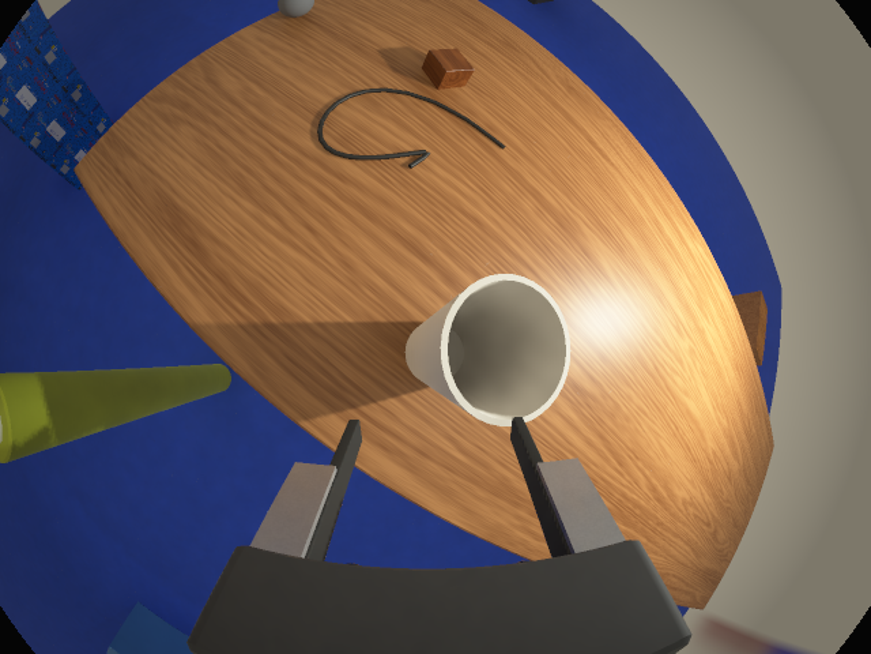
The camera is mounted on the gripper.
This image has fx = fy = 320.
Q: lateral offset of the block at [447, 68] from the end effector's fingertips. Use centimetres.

right 1.2

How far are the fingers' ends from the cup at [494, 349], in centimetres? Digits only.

9.0

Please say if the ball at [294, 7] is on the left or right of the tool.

left

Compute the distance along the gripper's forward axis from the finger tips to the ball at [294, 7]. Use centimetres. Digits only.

16.9

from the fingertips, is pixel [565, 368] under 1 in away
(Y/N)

N.

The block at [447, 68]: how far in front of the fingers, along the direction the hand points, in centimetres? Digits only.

18.1

